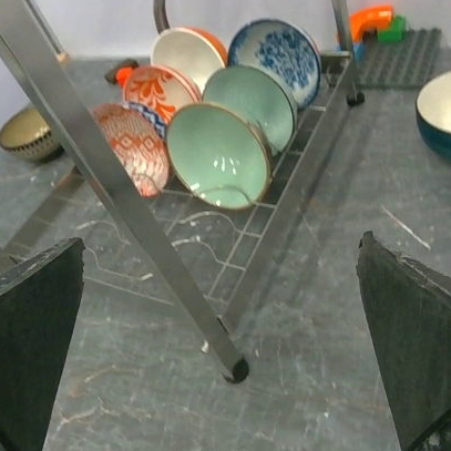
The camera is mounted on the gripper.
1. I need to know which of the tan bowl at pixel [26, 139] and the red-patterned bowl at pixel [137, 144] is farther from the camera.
The tan bowl.
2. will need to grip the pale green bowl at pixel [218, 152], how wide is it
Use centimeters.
~11.6 cm.
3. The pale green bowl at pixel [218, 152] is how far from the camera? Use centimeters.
~50.9 cm.
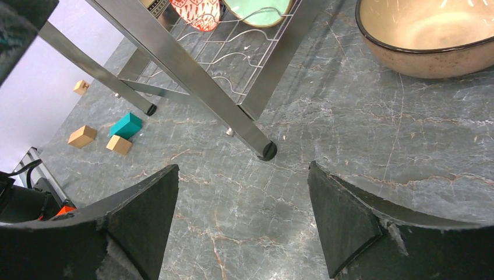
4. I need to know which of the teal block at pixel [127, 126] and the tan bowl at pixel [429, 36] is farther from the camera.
The teal block.
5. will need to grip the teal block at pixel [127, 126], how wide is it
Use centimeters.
~4.6 cm.
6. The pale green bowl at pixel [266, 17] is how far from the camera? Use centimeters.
~32.3 cm.
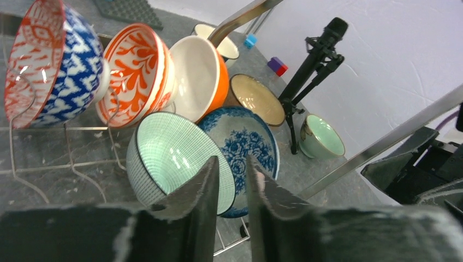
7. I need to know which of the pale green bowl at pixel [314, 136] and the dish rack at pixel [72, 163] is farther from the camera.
The pale green bowl.
